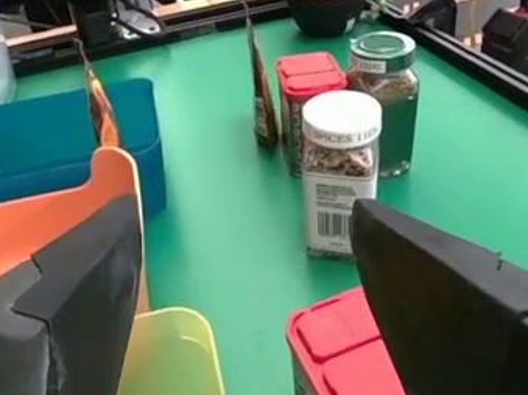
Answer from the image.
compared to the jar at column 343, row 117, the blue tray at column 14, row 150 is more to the left in this shot.
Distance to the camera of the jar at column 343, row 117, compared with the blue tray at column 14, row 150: closer.
